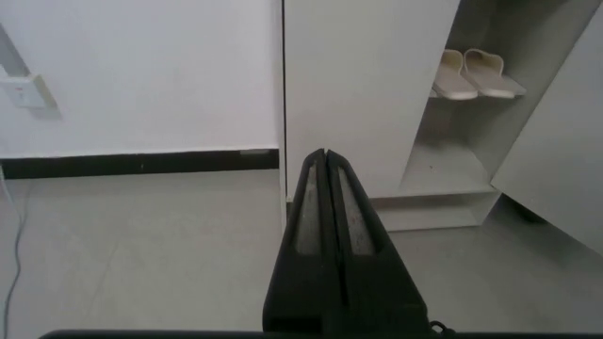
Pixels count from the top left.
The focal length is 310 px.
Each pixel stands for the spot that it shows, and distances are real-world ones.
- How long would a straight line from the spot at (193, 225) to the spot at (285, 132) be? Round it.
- Around 18 in.
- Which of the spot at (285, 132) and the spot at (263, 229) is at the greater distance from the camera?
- The farther one is the spot at (263, 229).
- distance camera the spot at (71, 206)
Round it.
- About 36 in.
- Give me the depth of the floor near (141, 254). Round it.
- Roughly 32 in.
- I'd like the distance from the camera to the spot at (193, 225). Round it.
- The spot at (193, 225) sits about 35 in away.
